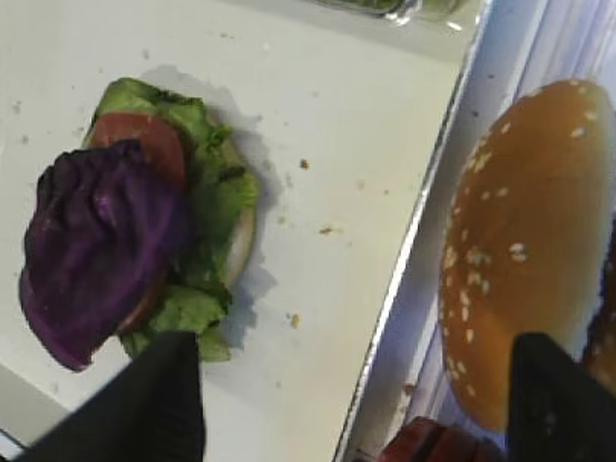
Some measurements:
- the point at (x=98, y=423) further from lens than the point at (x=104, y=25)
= no
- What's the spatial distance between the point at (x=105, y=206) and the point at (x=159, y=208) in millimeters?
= 19
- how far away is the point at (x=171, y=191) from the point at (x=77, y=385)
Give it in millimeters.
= 144
